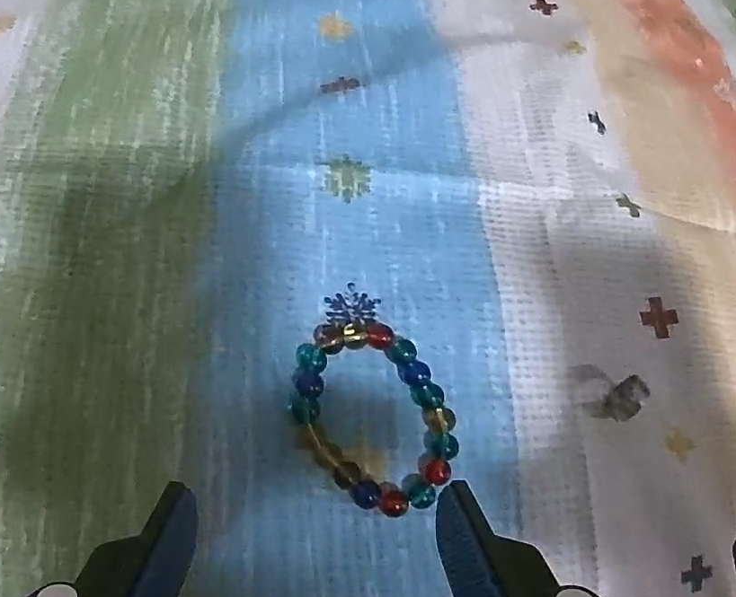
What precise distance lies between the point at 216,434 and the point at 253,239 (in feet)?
0.248

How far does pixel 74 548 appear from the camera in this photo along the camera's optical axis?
14.2 centimetres

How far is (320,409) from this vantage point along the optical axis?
18.4cm

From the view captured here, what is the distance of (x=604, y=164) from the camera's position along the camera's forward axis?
0.265m

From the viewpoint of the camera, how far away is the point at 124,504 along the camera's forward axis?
0.153 m

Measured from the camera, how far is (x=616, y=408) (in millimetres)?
207

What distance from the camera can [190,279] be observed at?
0.194m

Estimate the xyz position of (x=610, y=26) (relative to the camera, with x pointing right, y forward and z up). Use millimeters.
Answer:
(181, 345, 203)

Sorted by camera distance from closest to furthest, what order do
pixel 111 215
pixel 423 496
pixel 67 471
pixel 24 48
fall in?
pixel 67 471 → pixel 423 496 → pixel 111 215 → pixel 24 48

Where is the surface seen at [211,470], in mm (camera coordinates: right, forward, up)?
(-50, 166, -55)

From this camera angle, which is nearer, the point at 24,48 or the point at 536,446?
the point at 536,446

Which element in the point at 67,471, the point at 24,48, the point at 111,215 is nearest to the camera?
the point at 67,471

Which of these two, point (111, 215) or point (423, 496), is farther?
point (111, 215)

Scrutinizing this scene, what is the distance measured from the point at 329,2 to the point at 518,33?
4.48 inches

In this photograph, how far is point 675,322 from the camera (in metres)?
0.232

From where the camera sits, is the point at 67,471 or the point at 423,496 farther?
the point at 423,496

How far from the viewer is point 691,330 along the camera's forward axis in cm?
23.3

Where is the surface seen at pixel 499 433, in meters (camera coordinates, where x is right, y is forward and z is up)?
(0.048, 0.194, -0.048)

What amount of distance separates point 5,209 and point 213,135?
0.306 feet

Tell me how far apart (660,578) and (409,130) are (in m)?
0.221

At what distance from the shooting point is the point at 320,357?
0.630ft

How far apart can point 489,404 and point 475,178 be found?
0.102 m

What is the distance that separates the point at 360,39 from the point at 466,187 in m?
0.104
